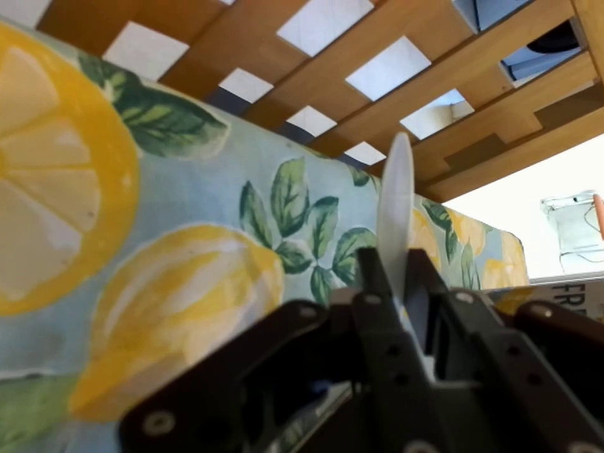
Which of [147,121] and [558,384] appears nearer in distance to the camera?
[558,384]

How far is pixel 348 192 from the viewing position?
0.246 m

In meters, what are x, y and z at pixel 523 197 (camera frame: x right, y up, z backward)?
(1.745, 0.226, -3.601)

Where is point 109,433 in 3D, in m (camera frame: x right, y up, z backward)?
(-0.052, -0.056, -0.125)

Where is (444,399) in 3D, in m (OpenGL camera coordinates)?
(0.028, -0.034, -0.091)

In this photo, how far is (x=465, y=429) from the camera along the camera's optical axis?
84 mm

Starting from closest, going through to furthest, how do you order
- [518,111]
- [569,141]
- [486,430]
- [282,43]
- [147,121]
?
1. [486,430]
2. [147,121]
3. [282,43]
4. [518,111]
5. [569,141]

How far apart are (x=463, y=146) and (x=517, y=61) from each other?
6.7 cm

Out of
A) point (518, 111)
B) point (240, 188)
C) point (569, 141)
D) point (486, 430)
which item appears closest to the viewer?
point (486, 430)

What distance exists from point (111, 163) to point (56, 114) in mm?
20

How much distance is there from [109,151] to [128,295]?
45 millimetres

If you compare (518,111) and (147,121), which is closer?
(147,121)

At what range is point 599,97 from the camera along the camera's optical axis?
0.296m

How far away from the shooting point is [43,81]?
133mm

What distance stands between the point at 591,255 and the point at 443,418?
419.9cm

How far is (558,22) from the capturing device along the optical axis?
0.238 metres

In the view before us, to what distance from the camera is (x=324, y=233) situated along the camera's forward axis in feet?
0.727

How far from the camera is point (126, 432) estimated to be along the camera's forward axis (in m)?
0.080

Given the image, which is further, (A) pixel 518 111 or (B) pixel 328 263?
(A) pixel 518 111

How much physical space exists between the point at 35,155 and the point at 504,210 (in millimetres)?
3439

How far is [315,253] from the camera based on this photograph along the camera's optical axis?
0.213m

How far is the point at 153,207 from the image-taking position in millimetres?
151

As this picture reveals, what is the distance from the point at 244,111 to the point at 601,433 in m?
0.226
